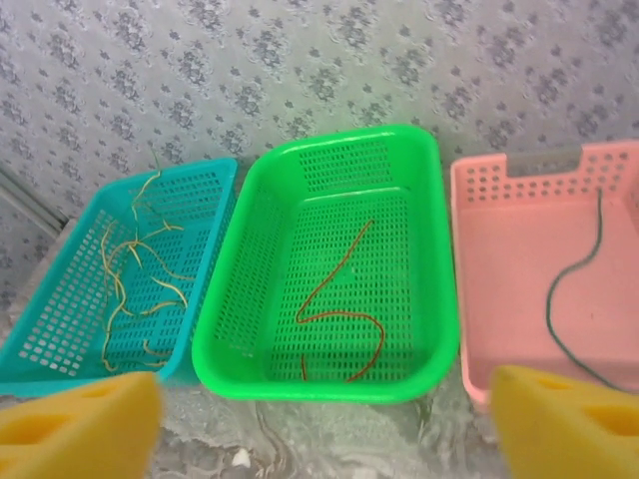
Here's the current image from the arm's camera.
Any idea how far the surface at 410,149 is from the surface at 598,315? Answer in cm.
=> Around 29.0 centimeters.
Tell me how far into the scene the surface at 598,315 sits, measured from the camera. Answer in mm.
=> It's 398 millimeters away.
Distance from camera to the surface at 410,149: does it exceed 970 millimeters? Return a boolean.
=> false
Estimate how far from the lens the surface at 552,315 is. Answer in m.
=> About 0.411 meters from the camera.
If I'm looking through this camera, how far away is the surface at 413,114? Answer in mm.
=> I'd say 556 millimeters.
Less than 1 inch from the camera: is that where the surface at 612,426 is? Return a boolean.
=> false
